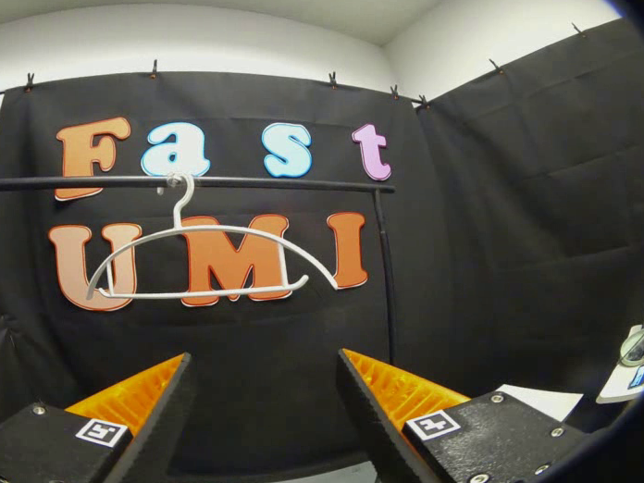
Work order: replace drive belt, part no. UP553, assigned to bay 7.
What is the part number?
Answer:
The part number is UP553.
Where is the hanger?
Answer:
The hanger is hooked on the dark horizontal rail, in front of the letters.
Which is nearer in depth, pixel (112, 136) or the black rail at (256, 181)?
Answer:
The nearer one is the black rail at (256, 181).
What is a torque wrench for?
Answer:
A torque wrench tightens bolts or nuts to a set torque.
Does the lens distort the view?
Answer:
Yes, the view has a wide-angle, fisheye-like curve.
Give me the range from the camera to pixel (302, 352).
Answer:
Depth: 102.7 centimetres.
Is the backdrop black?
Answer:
Yes, it is.
